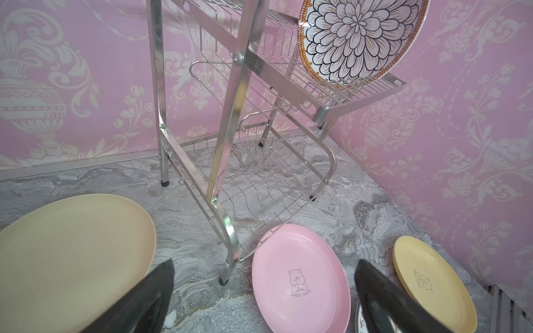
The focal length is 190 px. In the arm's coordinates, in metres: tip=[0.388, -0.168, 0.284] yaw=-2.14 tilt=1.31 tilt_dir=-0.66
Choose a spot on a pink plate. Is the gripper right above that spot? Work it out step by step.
Pink plate: pixel (298, 278)
Where the gripper would land: below the picture
Offset right in the picture ≈ 0.172 m
Offset up in the picture ≈ 0.097 m
Picture right, in the arm's axes = (cos(yaw), sin(yaw)) = (cos(-2.14), sin(-2.14)) = (-0.539, -0.842)
Picture up, in the arm's axes = (-sin(yaw), cos(yaw)) = (0.842, -0.539)
Move = offset right × picture right + offset up × picture up = 0.172 × (-0.539, -0.842) + 0.097 × (0.842, -0.539) = (-0.011, -0.197) m
Target = tip + move = (0.388, -0.168) + (-0.011, -0.197) = (0.377, -0.365) m
Distance to move = √((-0.011)² + (-0.197)²) = 0.197 m
Lined up (within 0.02 m)? 0.197 ≥ 0.02, so no
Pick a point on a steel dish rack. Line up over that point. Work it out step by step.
Steel dish rack: pixel (237, 175)
Where the gripper would land: below the picture
Offset right in the picture ≈ 0.023 m
Offset up in the picture ≈ 0.319 m
Picture right, in the arm's axes = (cos(yaw), sin(yaw)) = (cos(-2.14), sin(-2.14)) = (-0.539, -0.842)
Picture up, in the arm's axes = (-sin(yaw), cos(yaw)) = (0.842, -0.539)
Move = offset right × picture right + offset up × picture up = 0.023 × (-0.539, -0.842) + 0.319 × (0.842, -0.539) = (0.256, -0.191) m
Target = tip + move = (0.388, -0.168) + (0.256, -0.191) = (0.644, -0.359) m
Distance to move = √(0.256² + (-0.191)²) = 0.319 m
Lined up before the move (within 0.02 m)? 0.319 ≥ 0.02, so no
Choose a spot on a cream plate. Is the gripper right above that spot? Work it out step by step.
Cream plate: pixel (78, 249)
Where the gripper would land: below the picture
Offset right in the picture ≈ -0.207 m
Offset up in the picture ≈ 0.097 m
Picture right, in the arm's axes = (cos(yaw), sin(yaw)) = (cos(-2.14), sin(-2.14)) = (-0.539, -0.842)
Picture up, in the arm's axes = (-sin(yaw), cos(yaw)) = (0.842, -0.539)
Move = offset right × picture right + offset up × picture up = -0.207 × (-0.539, -0.842) + 0.097 × (0.842, -0.539) = (0.193, 0.122) m
Target = tip + move = (0.388, -0.168) + (0.193, 0.122) = (0.581, -0.046) m
Distance to move = √(0.193² + 0.122²) = 0.228 m
Lined up (within 0.02 m)? 0.228 ≥ 0.02, so no
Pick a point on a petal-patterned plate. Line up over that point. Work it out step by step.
Petal-patterned plate: pixel (356, 36)
Where the gripper would land: below the picture
Offset right in the picture ≈ 0.104 m
Offset up in the picture ≈ 0.259 m
Picture right, in the arm's axes = (cos(yaw), sin(yaw)) = (cos(-2.14), sin(-2.14)) = (-0.539, -0.842)
Picture up, in the arm's axes = (-sin(yaw), cos(yaw)) = (0.842, -0.539)
Move = offset right × picture right + offset up × picture up = 0.104 × (-0.539, -0.842) + 0.259 × (0.842, -0.539) = (0.162, -0.227) m
Target = tip + move = (0.388, -0.168) + (0.162, -0.227) = (0.550, -0.395) m
Distance to move = √(0.162² + (-0.227)²) = 0.279 m
Lined up before the move (within 0.02 m)? 0.279 ≥ 0.02, so no
